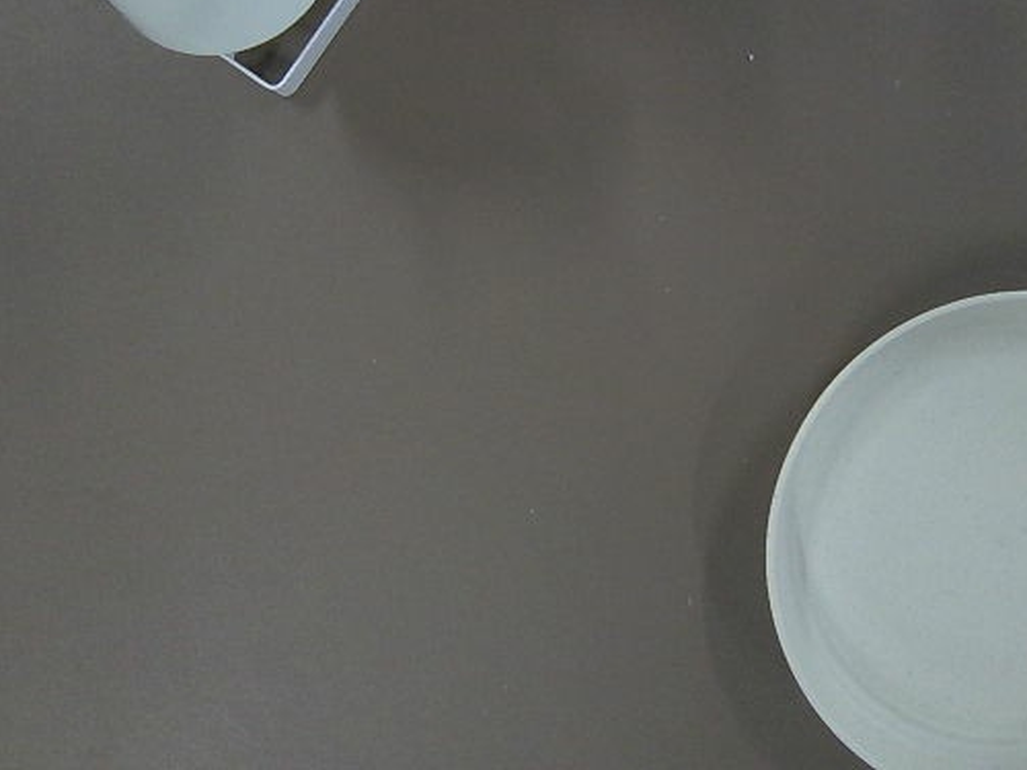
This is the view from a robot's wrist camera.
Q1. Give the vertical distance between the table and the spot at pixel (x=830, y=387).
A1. 0.7in

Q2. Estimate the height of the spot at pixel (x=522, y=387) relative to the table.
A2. 0.0in

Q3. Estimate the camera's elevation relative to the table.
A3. 15.1in

